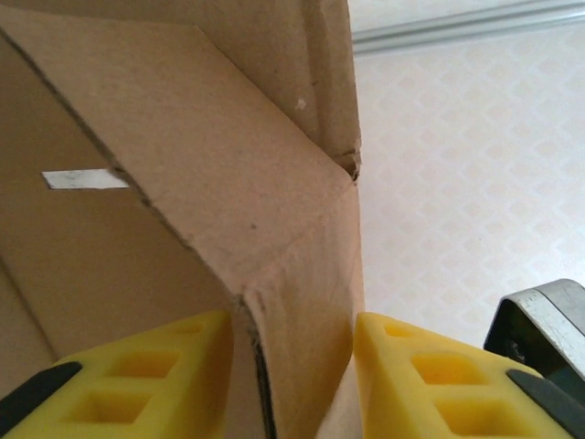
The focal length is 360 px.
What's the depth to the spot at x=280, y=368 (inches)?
2.5in
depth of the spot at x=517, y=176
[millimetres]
601mm
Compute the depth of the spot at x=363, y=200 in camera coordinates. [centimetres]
69.2cm
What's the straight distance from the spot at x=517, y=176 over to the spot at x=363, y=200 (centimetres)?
26.4cm
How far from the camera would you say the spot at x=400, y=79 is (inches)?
25.6in
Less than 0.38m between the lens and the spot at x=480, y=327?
No
